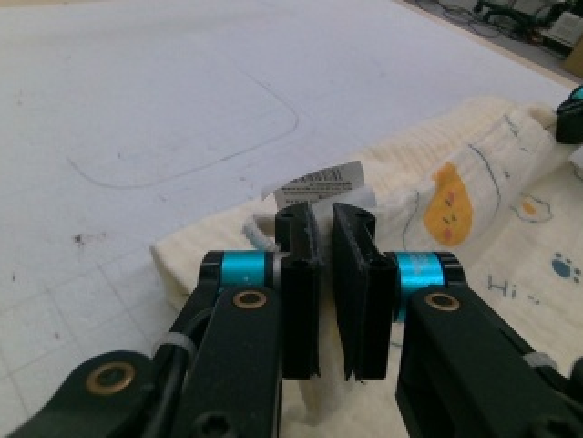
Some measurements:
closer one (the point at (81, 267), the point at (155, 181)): point at (81, 267)
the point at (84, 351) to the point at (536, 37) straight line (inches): 145.8
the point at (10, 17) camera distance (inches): 11.3
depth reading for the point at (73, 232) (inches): 6.6
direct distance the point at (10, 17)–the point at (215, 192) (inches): 9.2
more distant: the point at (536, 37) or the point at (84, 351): point at (536, 37)
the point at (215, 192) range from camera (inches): 8.0
